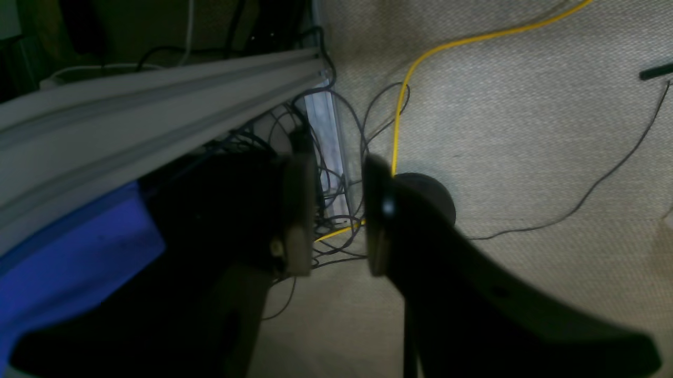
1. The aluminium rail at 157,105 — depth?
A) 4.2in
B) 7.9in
B
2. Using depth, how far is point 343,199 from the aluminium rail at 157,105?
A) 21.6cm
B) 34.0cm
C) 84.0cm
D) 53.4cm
D
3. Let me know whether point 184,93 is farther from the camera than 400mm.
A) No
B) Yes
A
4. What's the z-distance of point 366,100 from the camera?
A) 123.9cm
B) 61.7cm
B
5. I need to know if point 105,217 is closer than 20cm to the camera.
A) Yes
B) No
A
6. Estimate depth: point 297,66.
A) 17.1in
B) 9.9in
A
